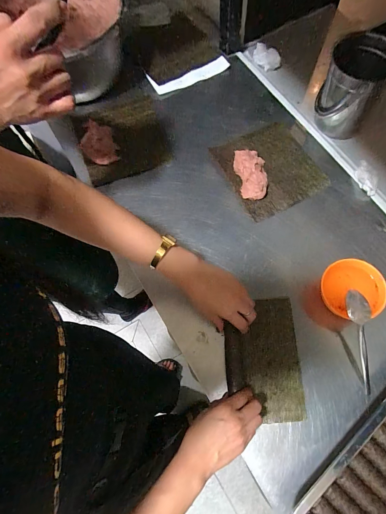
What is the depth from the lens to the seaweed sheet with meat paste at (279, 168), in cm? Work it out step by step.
Opposite edges: (245, 134), (292, 206)
Physical size parallel to the image plane ≈ 17.9 cm
Apparent size = sqrt((292 - 245)^2 + (206 - 134)^2) = 86 px
Focal length ≈ 270 px
Depth = focal length * physical size / apparent size = 270 * 17.9 / 86 = 56.2 cm
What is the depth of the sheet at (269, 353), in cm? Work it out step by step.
Opposite edges: (256, 301), (272, 423)
Physical size parallel to the image plane ≈ 21.0 cm
Apparent size = sqrt((272 - 256)^2 + (423 - 301)^2) = 123 px
Depth = focal length * physical size / apparent size = 270 * 21.0 / 123 = 46.1 cm
